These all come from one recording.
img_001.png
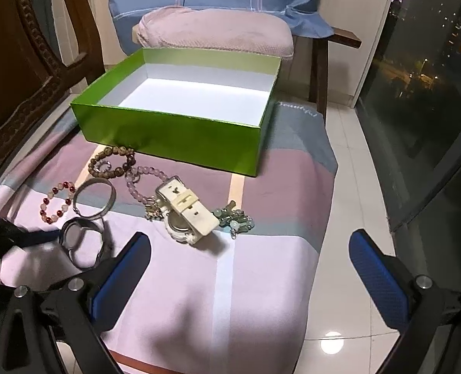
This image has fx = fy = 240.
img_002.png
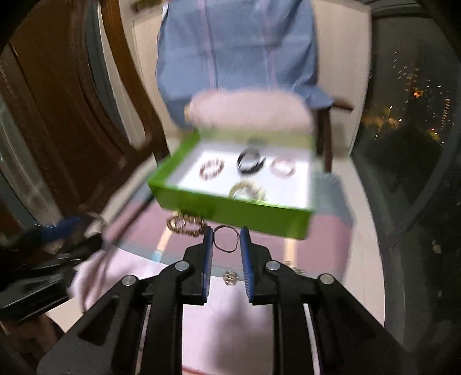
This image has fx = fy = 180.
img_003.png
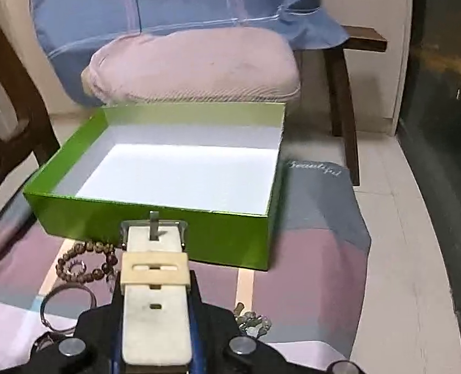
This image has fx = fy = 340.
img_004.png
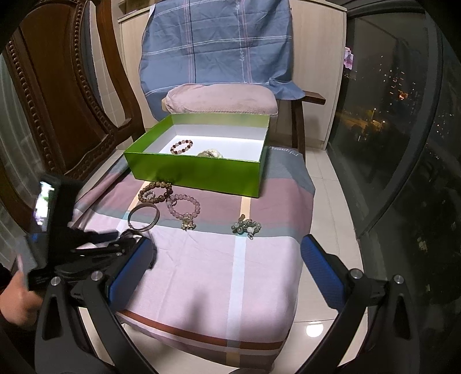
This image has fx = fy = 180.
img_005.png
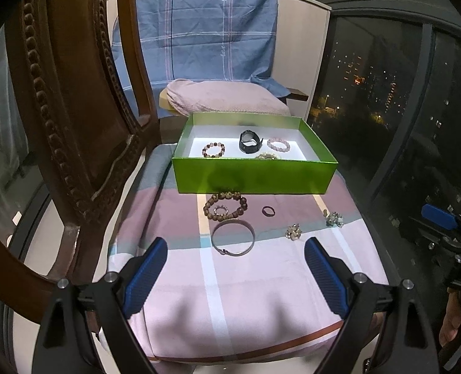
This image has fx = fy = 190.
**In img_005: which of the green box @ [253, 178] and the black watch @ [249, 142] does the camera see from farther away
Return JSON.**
{"result": "black watch"}

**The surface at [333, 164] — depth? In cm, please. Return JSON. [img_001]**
{"result_cm": 32.4}

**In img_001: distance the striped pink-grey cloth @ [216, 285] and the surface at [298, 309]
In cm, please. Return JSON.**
{"result_cm": 7.7}

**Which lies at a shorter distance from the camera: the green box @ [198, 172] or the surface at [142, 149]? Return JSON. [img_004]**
{"result": "green box @ [198, 172]"}

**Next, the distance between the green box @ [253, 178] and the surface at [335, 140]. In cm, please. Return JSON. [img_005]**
{"result_cm": 96.1}

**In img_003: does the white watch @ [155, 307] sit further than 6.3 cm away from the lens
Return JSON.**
{"result": true}

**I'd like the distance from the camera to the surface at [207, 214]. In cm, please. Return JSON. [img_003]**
{"result_cm": 27.9}

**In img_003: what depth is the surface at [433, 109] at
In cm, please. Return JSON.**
{"result_cm": 95.1}

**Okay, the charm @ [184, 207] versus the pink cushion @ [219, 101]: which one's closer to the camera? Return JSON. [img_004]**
{"result": "charm"}

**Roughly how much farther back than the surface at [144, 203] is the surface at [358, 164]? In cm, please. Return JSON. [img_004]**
{"result_cm": 46.0}

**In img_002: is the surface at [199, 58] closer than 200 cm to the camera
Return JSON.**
{"result": true}

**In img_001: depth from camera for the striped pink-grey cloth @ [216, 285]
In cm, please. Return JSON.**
{"result_cm": 20.1}

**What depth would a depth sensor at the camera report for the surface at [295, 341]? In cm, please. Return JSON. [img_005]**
{"result_cm": 14.8}

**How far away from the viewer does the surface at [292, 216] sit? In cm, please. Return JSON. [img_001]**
{"result_cm": 24.1}

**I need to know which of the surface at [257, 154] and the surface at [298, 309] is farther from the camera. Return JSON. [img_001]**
{"result": "surface at [257, 154]"}

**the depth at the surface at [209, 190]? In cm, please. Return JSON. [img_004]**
{"result_cm": 31.1}

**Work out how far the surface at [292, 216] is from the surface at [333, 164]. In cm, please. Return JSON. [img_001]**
{"result_cm": 13.5}

